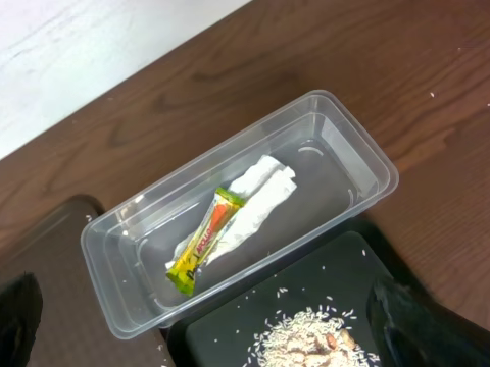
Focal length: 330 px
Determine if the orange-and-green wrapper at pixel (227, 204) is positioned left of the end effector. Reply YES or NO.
NO.

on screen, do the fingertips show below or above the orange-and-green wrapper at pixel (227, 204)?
Below.

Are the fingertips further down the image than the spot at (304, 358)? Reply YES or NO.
NO.

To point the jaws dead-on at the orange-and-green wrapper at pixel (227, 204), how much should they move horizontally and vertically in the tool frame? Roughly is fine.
3cm right, then 13cm down.

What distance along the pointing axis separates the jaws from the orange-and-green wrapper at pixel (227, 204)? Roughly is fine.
Approximately 30cm.

